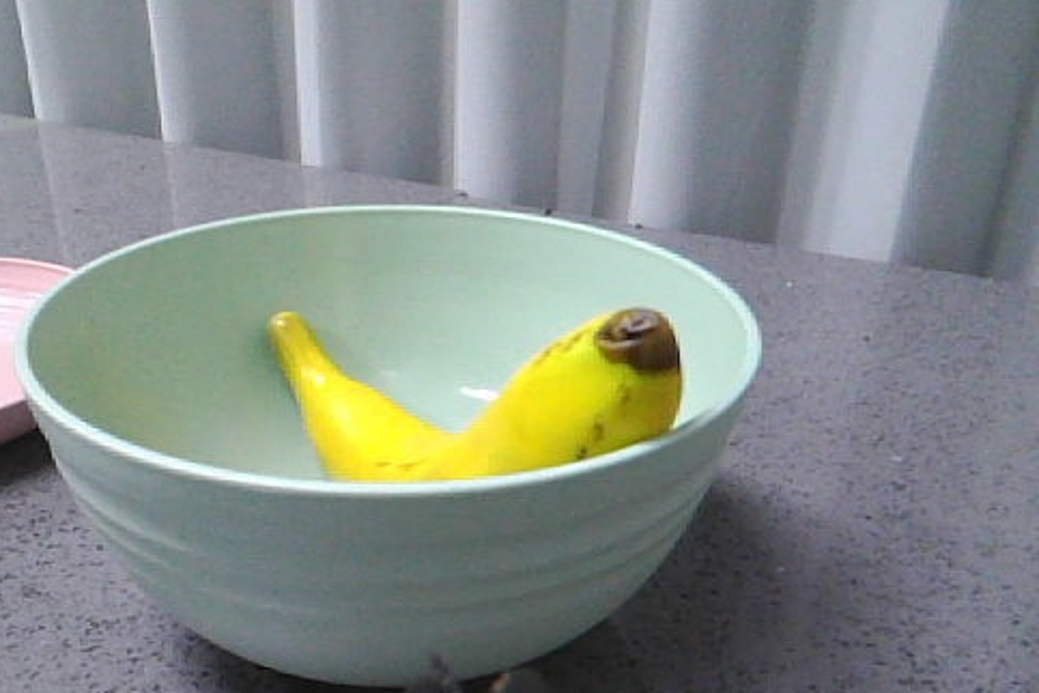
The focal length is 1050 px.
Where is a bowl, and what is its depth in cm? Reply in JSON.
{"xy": [321, 580], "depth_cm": 22.0}
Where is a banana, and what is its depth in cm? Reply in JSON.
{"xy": [599, 392], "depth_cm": 23.1}
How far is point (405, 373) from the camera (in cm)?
38.1
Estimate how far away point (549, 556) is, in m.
0.222
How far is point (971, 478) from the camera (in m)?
0.402
